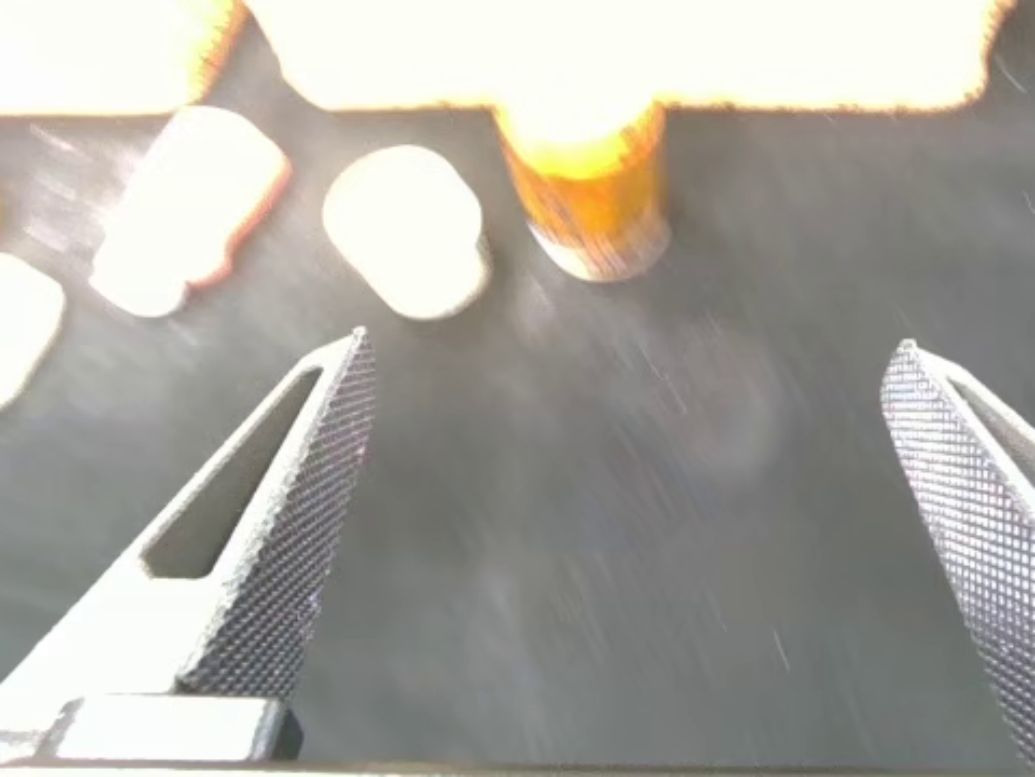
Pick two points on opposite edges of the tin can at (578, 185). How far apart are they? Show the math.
True span: about 6.6 cm
Edge pixels: (515, 189), (662, 181)
Span in the image = sqrt((662 - 515)^2 + (189 - 181)^2) = 147 px
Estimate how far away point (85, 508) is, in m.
0.335
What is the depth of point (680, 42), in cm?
35.6
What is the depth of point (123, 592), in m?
0.079
